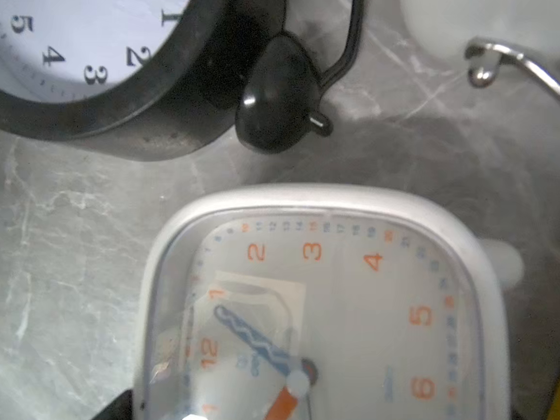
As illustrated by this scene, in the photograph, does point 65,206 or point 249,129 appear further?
point 65,206

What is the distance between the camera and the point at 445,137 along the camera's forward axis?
10.6 centimetres

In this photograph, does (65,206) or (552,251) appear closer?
(552,251)

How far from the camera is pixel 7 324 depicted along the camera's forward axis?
14.6 centimetres

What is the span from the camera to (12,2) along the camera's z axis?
4.07 inches

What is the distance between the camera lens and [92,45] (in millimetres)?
99

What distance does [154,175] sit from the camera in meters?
0.129

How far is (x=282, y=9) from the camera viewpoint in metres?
0.112

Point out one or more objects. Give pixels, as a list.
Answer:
- white alarm clock [321, 340]

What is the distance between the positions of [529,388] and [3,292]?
0.208 metres

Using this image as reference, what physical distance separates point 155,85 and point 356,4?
0.070 metres

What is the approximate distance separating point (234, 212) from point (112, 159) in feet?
0.257

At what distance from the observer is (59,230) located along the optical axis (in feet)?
0.455

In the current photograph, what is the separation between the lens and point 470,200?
105mm

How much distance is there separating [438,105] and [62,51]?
0.117 meters

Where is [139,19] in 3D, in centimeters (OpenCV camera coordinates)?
(-3.9, -5.0, 9.6)

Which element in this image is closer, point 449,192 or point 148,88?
point 148,88

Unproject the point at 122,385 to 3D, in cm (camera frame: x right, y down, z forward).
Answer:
(-6.4, 6.7, 13.5)
